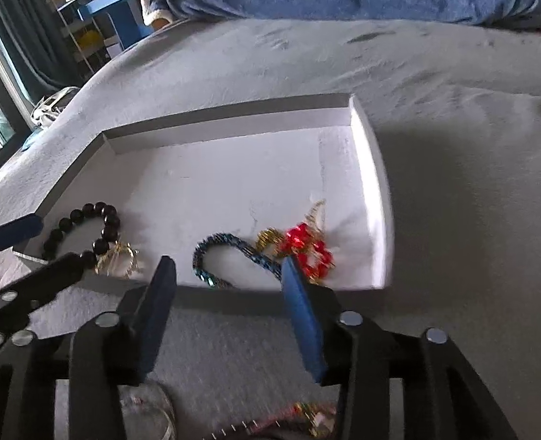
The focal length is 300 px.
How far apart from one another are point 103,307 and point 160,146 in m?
0.195

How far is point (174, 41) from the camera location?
0.680 m

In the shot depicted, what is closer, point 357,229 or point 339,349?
point 339,349

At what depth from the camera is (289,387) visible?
135 millimetres

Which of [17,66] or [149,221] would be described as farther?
[17,66]

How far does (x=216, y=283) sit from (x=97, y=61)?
2.260 metres

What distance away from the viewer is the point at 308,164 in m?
0.242

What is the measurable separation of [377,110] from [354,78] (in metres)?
0.092

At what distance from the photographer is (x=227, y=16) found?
771 millimetres

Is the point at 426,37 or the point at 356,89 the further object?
the point at 426,37

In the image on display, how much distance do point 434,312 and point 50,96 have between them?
207.7 centimetres

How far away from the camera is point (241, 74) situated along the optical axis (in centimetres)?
42.4

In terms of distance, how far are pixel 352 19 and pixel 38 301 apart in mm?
872

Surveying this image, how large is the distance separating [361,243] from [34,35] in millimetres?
2144

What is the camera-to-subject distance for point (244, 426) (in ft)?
0.400

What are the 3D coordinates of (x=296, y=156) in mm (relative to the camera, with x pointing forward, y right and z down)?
(252, 23, -54)

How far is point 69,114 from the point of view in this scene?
46.5 centimetres

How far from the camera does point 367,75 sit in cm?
35.2

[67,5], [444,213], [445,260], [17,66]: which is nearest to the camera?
[445,260]

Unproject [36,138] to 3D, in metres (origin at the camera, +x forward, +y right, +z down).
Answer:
(1.312, -1.397, -0.467)

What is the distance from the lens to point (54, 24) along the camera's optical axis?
1.257m

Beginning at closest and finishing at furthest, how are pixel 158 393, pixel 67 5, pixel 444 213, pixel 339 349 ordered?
pixel 339 349 < pixel 158 393 < pixel 444 213 < pixel 67 5

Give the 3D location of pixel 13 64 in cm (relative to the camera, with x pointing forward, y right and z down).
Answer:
(109.4, -154.7, -93.4)
